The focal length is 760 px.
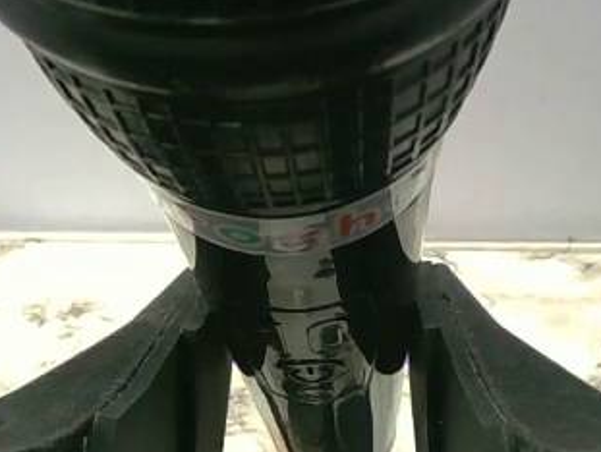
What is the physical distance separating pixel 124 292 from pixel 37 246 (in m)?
0.13

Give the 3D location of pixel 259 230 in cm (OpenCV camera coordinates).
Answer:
(-0.5, 0.0, 8.8)

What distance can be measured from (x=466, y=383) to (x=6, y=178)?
2.430ft

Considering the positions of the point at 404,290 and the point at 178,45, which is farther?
the point at 404,290

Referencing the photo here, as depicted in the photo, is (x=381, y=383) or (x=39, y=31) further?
(x=381, y=383)

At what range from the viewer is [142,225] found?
77.4 centimetres

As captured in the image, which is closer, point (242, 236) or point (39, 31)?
point (39, 31)

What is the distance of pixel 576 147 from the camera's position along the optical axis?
544 mm

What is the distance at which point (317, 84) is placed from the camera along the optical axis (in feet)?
0.21

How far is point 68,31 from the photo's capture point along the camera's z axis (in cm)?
6.2

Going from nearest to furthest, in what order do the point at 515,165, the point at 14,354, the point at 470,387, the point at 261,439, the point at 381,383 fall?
the point at 470,387 → the point at 381,383 → the point at 515,165 → the point at 261,439 → the point at 14,354

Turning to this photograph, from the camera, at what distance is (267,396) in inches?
5.42

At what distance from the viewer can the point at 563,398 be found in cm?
7.8

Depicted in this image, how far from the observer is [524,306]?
24.05 inches

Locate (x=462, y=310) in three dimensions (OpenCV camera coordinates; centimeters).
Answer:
(2.4, 1.2, 11.0)

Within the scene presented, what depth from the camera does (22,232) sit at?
833 mm

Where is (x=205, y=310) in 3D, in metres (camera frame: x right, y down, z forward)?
(-0.014, 0.012, 0.116)

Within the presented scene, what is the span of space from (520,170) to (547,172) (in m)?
0.02

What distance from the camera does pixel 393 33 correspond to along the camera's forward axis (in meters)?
0.06

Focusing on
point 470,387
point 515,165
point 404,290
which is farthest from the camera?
point 515,165

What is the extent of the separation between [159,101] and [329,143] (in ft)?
0.05

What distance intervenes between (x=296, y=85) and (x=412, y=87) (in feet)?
0.04

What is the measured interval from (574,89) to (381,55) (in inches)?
18.74
